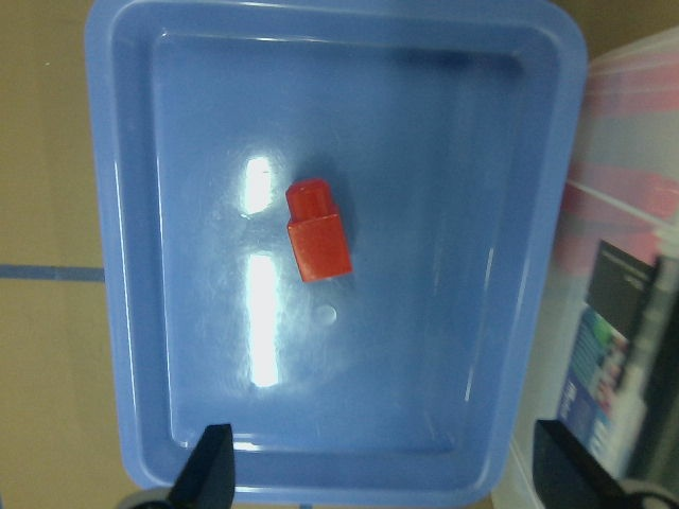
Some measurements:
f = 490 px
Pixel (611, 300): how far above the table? 0.100 meters
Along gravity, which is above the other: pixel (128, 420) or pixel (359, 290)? Pixel (128, 420)
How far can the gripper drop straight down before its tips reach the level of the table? 0.168 meters
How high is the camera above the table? 0.303 meters
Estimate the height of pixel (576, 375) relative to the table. 0.088 meters
